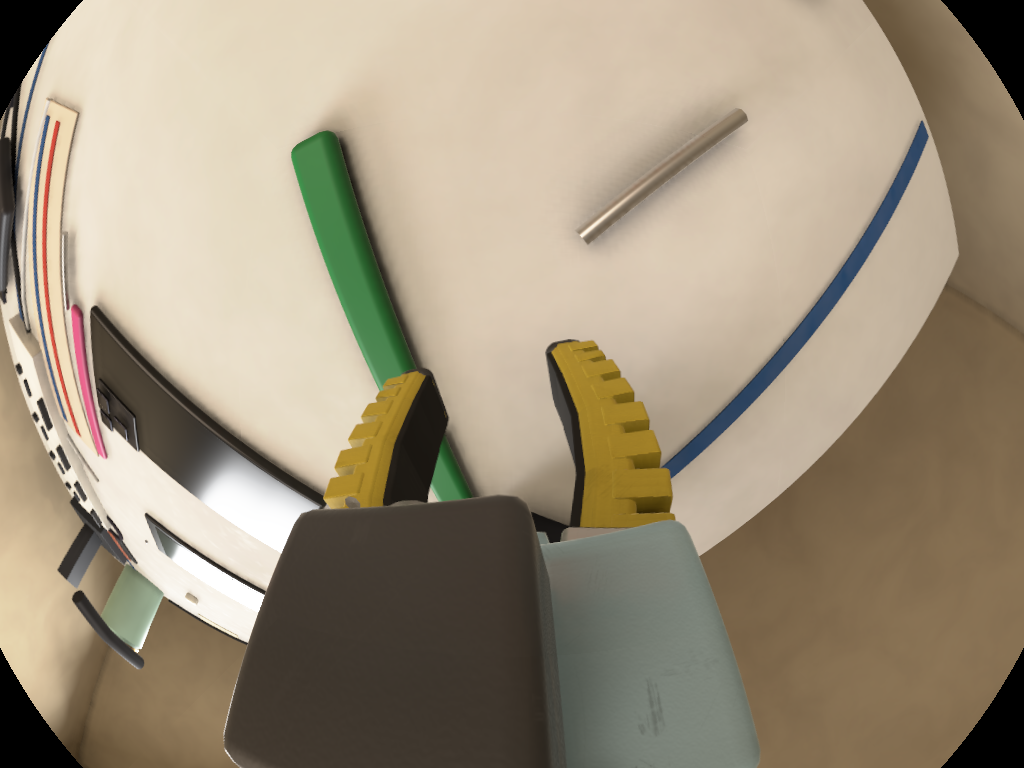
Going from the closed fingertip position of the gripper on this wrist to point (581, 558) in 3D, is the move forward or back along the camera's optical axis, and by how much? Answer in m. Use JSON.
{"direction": "back", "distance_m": 0.095}

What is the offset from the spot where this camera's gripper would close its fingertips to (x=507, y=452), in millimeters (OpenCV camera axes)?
(3, 57, 156)

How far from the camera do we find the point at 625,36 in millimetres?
129

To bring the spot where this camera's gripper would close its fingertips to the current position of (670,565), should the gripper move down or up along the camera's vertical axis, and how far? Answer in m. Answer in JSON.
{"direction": "down", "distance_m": 0.024}

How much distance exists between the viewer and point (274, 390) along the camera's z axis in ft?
0.849

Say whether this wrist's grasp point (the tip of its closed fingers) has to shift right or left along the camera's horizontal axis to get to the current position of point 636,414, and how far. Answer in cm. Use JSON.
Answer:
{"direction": "right", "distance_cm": 4.1}

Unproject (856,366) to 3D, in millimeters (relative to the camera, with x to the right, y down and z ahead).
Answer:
(398, -20, 260)

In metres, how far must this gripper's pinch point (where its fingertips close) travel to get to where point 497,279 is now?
0.104

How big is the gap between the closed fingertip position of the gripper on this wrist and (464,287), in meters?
0.105

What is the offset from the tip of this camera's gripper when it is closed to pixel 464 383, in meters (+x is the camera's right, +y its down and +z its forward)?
(-0.028, -0.003, 0.118)

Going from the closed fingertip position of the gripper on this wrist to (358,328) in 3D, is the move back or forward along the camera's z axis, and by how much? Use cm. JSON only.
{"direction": "forward", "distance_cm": 7.2}

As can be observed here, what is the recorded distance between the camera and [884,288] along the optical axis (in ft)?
0.683

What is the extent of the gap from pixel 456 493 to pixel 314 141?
0.295 meters

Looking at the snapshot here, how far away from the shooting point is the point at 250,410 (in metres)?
0.270

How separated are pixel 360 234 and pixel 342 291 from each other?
0.039m

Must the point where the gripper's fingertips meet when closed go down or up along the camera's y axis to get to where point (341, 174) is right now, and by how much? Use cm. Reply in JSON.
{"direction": "up", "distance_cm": 12.8}

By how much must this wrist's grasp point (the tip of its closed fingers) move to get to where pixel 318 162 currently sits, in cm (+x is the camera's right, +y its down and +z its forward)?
(-10.8, -13.4, 1.2)

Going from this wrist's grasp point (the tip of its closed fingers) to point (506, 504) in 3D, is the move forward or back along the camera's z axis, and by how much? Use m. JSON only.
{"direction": "back", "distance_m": 0.108}

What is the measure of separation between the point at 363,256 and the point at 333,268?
0.072 ft

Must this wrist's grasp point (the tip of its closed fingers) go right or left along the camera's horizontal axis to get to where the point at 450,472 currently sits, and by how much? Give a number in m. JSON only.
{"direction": "left", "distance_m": 0.045}
